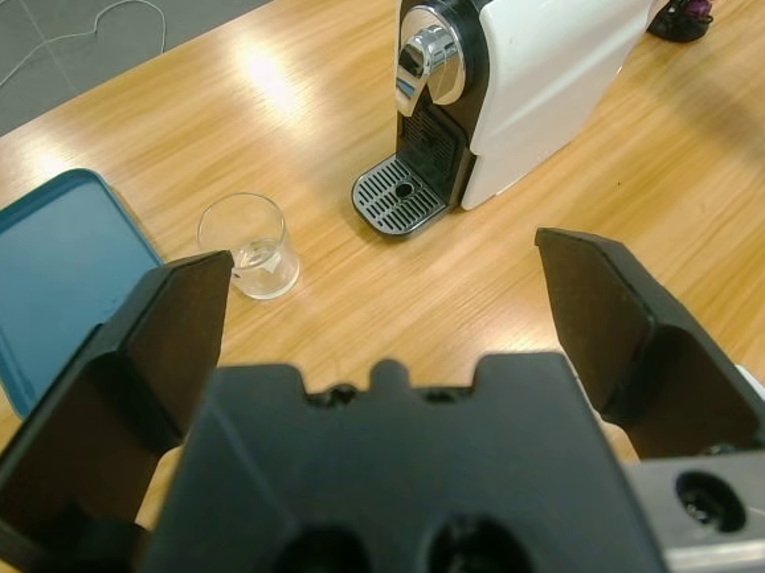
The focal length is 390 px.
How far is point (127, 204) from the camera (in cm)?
42.4
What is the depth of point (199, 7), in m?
1.601
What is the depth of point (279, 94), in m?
0.483
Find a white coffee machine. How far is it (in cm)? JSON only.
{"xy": [520, 29], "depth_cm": 24.4}
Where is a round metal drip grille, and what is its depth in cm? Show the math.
Pixel: (391, 196)
Opposite edges: (368, 172), (420, 227)
Apparent span = sqrt((420 - 368)^2 + (227 - 172)^2) = 76 px
True span: about 8.2 cm
Distance = focal length * true span / apparent span = 390 * 8.2 / 76 = 42.1 cm
